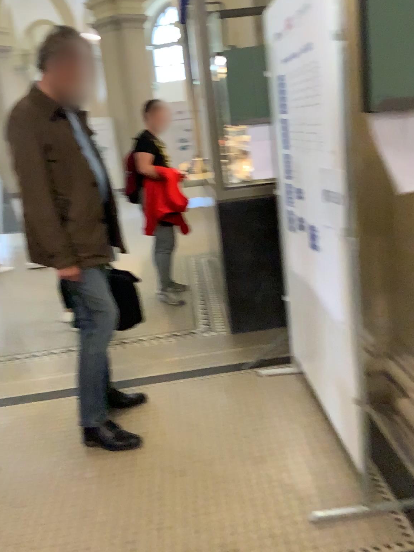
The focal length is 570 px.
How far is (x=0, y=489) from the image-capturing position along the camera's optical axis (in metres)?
2.53

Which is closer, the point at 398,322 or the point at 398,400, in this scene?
the point at 398,400

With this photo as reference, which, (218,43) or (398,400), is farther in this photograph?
(218,43)

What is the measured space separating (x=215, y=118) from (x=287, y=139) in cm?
114

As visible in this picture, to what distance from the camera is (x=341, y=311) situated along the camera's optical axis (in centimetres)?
212

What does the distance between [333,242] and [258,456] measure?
1.06 m

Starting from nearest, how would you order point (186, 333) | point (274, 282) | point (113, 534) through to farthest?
point (113, 534)
point (274, 282)
point (186, 333)

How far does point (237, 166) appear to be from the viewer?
12.0 ft

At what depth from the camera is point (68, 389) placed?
3447 mm

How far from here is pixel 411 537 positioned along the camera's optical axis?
193 centimetres

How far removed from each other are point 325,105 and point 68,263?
143 cm

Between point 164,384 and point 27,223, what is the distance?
4.25 feet

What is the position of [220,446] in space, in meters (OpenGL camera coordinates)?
(0.06, -0.78, -2.64)

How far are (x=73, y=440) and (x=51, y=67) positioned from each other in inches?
69.8

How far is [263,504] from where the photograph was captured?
2.20 metres

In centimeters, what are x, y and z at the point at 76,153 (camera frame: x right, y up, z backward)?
(-60, 56, -262)

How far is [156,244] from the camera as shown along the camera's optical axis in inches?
192

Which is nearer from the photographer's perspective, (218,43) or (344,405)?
(344,405)

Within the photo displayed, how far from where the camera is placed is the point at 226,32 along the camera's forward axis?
10.6 feet

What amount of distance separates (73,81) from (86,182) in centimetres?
46

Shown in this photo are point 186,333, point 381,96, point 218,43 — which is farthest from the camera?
point 186,333

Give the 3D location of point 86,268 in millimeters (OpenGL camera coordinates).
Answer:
(-571, 35, -2729)

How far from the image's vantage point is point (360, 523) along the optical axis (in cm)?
203
